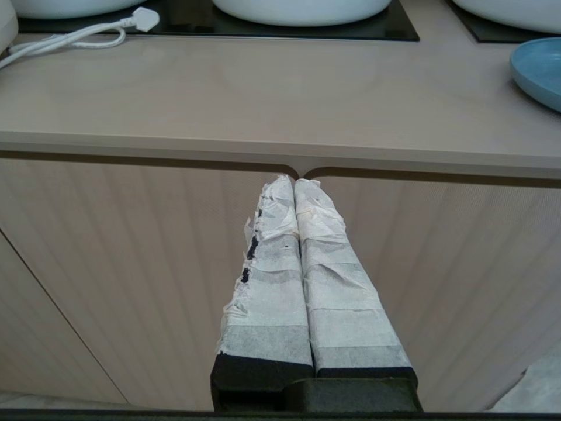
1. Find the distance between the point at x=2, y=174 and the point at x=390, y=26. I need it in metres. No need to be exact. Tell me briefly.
approx 0.59 m
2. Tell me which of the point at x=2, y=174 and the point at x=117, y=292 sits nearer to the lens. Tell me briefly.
Looks like the point at x=2, y=174.
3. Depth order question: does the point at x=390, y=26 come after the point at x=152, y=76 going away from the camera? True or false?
true
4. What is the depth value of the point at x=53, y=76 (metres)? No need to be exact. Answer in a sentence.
Its depth is about 0.50 m.
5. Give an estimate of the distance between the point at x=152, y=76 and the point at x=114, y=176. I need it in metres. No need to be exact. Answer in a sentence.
It comes to 0.15 m.
